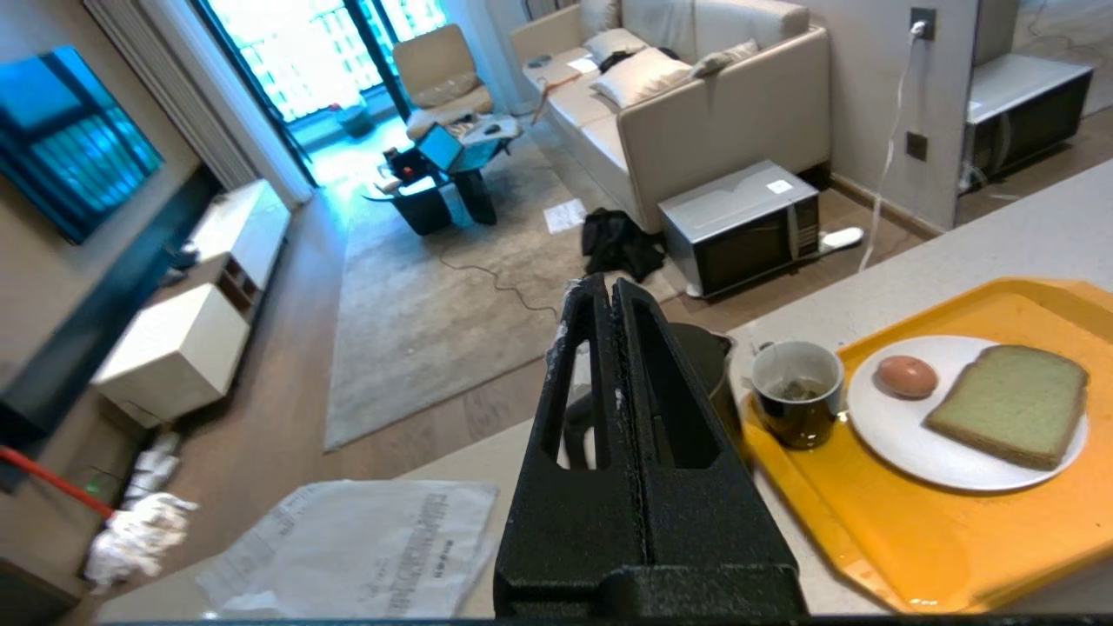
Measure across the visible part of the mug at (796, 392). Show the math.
True size ≈ 11.4 cm
Edges: (791, 447), (801, 342)
Apparent size = √((801 − 791)² + (447 − 342)²) = 105 px
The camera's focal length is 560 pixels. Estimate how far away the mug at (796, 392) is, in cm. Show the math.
Depth = focal length × true size / apparent size = 560 × 11.4 / 105 = 60.8 cm
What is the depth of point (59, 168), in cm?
263.1
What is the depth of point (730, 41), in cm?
234.0
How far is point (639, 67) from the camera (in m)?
2.672
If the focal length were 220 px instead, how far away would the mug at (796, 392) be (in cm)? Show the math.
Depth = focal length × true size / apparent size = 220 × 11.4 / 105 = 23.9 cm
